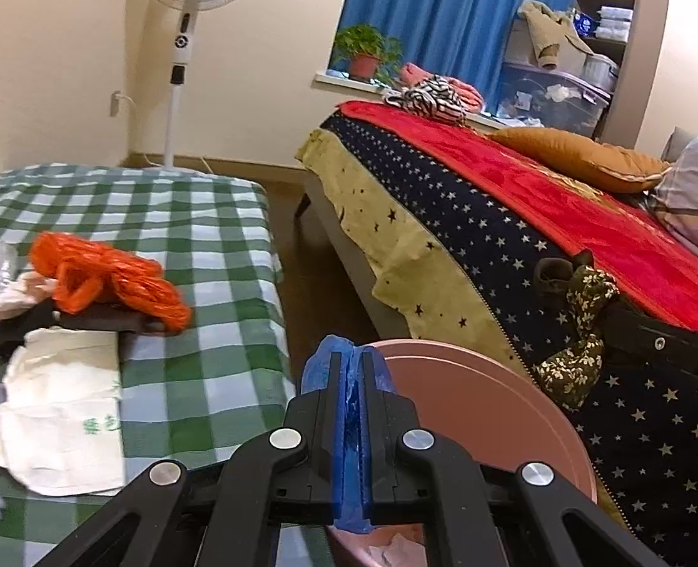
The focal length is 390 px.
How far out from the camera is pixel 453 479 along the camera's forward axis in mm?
66

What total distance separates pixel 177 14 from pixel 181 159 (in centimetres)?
61.2

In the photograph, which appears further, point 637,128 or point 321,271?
point 637,128

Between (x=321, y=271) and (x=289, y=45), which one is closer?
(x=321, y=271)

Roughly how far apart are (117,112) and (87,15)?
20.16 inches

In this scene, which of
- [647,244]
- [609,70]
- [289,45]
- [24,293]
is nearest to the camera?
[24,293]

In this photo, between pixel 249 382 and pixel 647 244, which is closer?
pixel 249 382

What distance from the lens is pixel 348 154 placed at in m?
0.89

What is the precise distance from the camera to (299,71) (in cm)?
140.3

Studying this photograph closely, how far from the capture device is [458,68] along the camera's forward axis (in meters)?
2.13

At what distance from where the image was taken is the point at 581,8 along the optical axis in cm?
194.1

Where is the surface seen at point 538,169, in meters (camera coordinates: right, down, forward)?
(0.381, -0.226, 0.685)

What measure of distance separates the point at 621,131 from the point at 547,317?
252.3cm

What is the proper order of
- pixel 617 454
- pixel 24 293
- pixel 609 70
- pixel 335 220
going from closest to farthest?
pixel 24 293 < pixel 617 454 < pixel 335 220 < pixel 609 70

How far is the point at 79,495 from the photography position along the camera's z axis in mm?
147

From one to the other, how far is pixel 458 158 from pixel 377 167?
0.717ft

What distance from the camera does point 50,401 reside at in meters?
0.18

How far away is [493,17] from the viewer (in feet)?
6.46

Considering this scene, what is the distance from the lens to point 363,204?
762 mm

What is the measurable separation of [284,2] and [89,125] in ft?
2.92

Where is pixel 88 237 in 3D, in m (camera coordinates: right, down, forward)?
(-0.289, -0.048, 0.355)

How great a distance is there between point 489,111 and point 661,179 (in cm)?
179.7

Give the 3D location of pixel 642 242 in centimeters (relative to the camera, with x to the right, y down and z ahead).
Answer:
(35.7, -4.5, 36.8)
